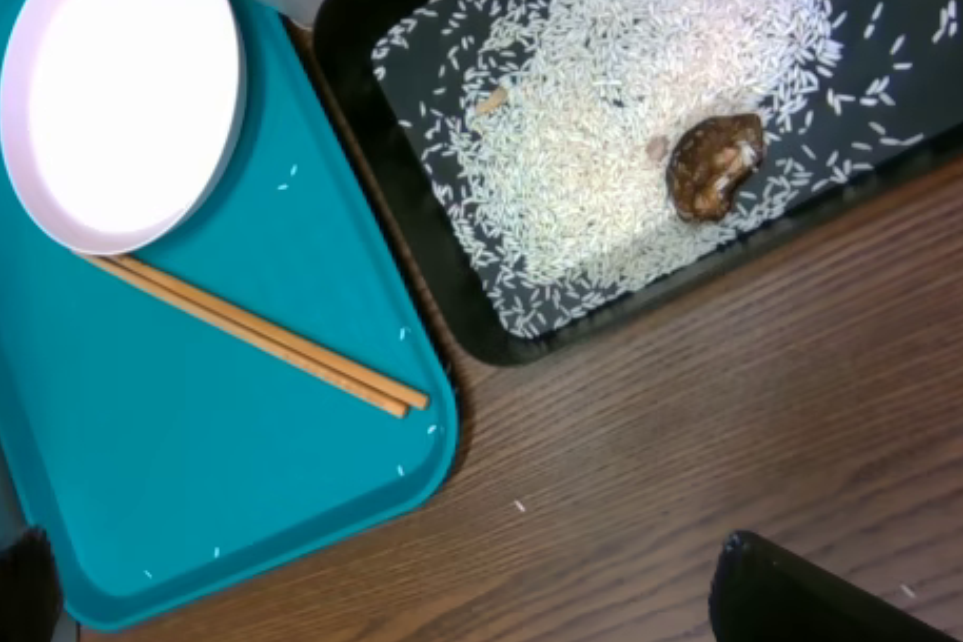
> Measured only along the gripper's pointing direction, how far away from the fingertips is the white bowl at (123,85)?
353 millimetres.
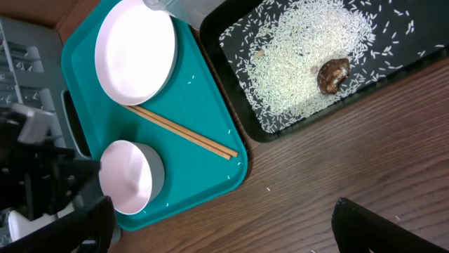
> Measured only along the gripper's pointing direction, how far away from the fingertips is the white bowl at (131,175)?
266 millimetres.
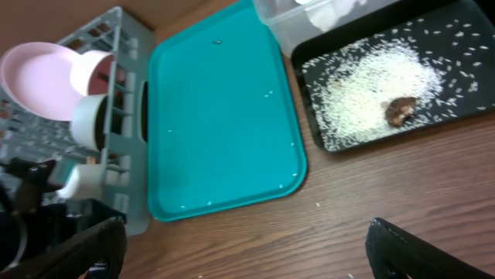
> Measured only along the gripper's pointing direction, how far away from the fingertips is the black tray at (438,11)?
333 millimetres.
